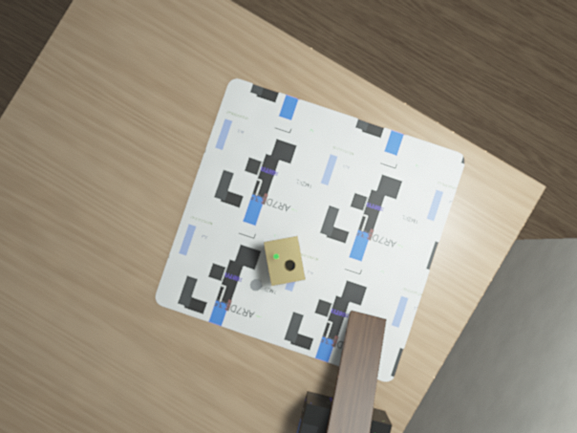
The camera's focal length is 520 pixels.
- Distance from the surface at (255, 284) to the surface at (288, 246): 9.8 centimeters
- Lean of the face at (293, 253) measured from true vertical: 90°
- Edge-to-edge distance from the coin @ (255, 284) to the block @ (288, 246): 1.9 centimeters
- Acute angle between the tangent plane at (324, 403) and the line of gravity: 1°
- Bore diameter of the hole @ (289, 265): 1.9 centimeters
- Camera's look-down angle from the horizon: 86°
